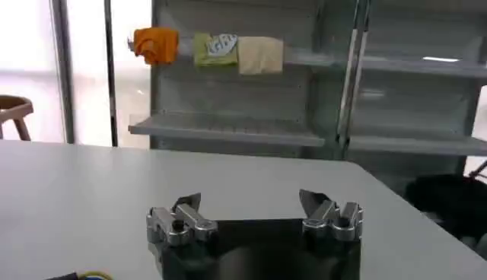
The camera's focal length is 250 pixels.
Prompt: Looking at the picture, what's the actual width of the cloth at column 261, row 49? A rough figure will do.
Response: 19 cm or so.

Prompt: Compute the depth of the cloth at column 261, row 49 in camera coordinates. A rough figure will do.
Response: Around 107 cm.

